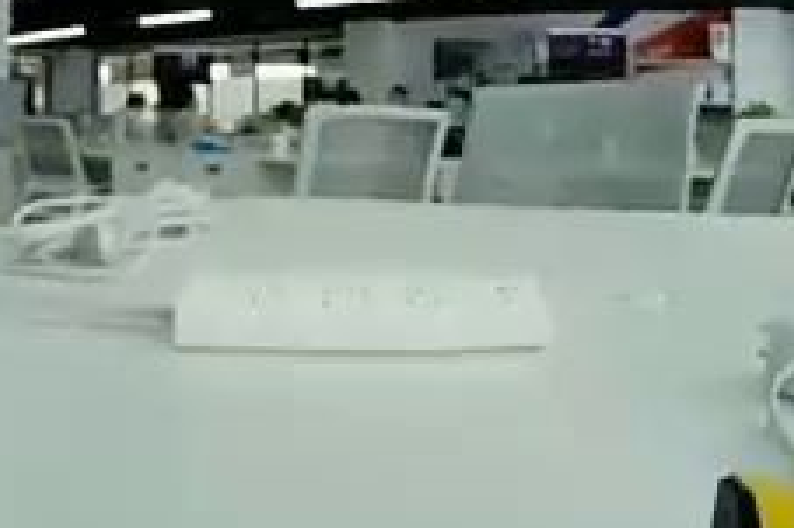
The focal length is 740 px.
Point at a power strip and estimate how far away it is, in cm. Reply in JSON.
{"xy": [358, 309], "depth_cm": 39.1}
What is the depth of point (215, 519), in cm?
21.8
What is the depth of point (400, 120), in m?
2.039
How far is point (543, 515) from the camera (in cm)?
21.4
